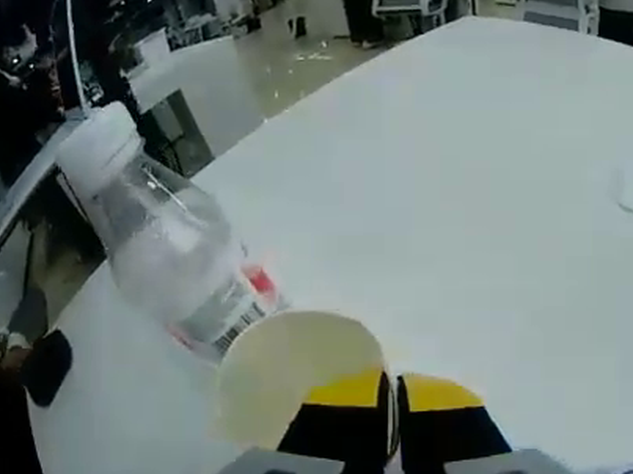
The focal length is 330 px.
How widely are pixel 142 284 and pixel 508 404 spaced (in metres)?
0.187

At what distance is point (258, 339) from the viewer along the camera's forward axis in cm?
13.1

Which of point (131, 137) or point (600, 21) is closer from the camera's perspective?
point (131, 137)

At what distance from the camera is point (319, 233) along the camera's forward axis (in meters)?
0.280

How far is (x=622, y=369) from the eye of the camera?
0.119 metres

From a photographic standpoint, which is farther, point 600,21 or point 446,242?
point 600,21

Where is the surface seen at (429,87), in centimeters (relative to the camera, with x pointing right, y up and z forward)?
(14.9, 21.0, 40.8)

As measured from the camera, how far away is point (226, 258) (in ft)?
0.433

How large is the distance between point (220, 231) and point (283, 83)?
10.615 ft

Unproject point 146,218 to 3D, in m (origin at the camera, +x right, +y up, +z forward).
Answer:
(-0.063, 0.006, 0.110)

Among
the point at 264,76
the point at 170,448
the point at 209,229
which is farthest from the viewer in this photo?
the point at 264,76

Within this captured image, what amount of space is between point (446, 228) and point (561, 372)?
0.451ft

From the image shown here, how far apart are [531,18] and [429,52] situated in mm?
1845

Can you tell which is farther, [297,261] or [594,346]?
[297,261]

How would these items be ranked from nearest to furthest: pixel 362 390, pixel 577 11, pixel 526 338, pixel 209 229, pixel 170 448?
1. pixel 362 390
2. pixel 209 229
3. pixel 526 338
4. pixel 170 448
5. pixel 577 11

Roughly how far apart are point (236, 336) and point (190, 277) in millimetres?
36

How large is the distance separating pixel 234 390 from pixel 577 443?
173 millimetres

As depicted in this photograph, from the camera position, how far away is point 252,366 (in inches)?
5.01

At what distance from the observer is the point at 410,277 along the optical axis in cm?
22.2

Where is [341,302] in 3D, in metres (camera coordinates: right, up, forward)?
(0.017, -0.045, 0.227)

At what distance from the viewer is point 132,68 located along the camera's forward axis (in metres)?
2.229

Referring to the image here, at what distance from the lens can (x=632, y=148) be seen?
0.219 meters

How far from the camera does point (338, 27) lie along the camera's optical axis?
3.709m
